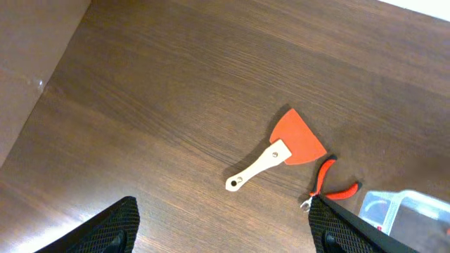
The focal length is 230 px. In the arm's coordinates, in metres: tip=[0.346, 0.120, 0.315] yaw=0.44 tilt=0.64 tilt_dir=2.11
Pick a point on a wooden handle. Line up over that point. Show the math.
Wooden handle: pixel (277, 153)
Where the gripper would land: (238, 178)
Offset right in the picture ≈ 0.070 m
Offset up in the picture ≈ 0.045 m
Picture right, in the arm's axes = (cos(yaw), sin(yaw)) = (cos(0.44), sin(0.44)) = (0.905, 0.426)
Picture up, in the arm's axes = (-sin(yaw), cos(yaw)) = (-0.426, 0.905)
Move = offset right · picture right + offset up · picture up = 0.070 · (0.905, 0.426) + 0.045 · (-0.426, 0.905) = (0.044, 0.071) m
Target = tip + move = (0.346, 0.120) + (0.044, 0.071) = (0.390, 0.191) m
Length of the move = √(0.044² + 0.071²) = 0.084 m
Already lined up (within 0.02 m)? 0.084 ≥ 0.02, so no
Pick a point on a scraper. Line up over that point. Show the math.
Scraper: pixel (296, 148)
Where the gripper would land: (238, 178)
Offset right in the picture ≈ 0.104 m
Offset up in the picture ≈ 0.054 m
Picture right, in the arm's axes = (cos(yaw), sin(yaw)) = (cos(0.44), sin(0.44)) = (0.905, 0.426)
Picture up, in the arm's axes = (-sin(yaw), cos(yaw)) = (-0.426, 0.905)
Move = offset right · picture right + offset up · picture up = 0.104 · (0.905, 0.426) + 0.054 · (-0.426, 0.905) = (0.071, 0.093) m
Target = tip + move = (0.346, 0.120) + (0.071, 0.093) = (0.417, 0.213) m
Length of the move = √(0.071² + 0.093²) = 0.117 m
Already lined up (within 0.02 m)? 0.117 ≥ 0.02, so no
